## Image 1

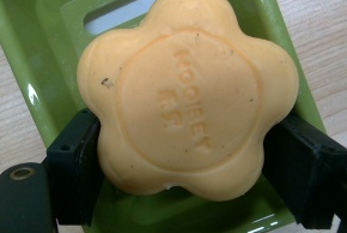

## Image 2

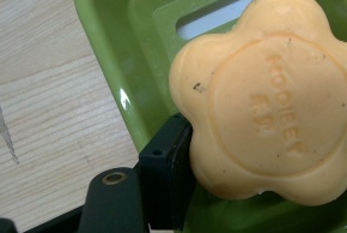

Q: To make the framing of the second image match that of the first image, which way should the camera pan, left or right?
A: right
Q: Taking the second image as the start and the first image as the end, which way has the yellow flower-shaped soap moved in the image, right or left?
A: left
